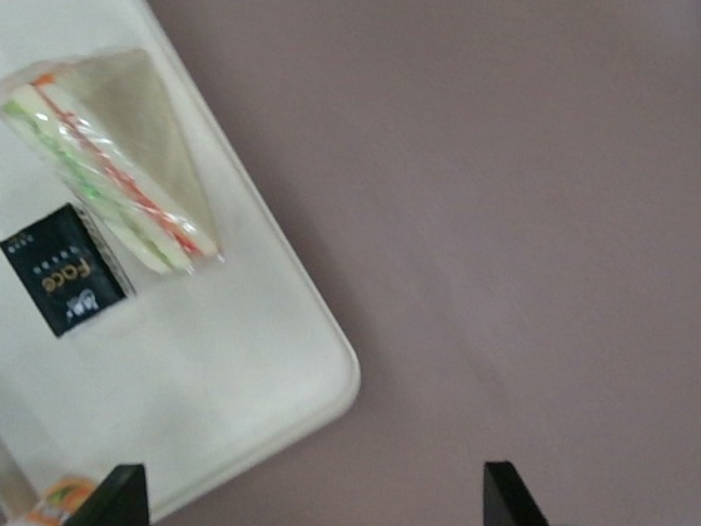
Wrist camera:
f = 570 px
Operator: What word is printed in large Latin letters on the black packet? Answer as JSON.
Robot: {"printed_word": "Face"}
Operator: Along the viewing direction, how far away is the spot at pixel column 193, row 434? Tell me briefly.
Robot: The range from the camera to the spot at pixel column 193, row 434 is 15.9 inches.
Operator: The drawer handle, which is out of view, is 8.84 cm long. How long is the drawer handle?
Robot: 8.84 cm
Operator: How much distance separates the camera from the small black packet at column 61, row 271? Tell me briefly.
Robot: Measured from the camera, the small black packet at column 61, row 271 is 14.5 inches away.
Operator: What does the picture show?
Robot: A wrapped sandwich and a small black packet sit on a pale tray on a plain brownish-mauve surface, with dark gripper tips at the bottom edge.
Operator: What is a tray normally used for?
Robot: It is used for holding or carrying items such as food.
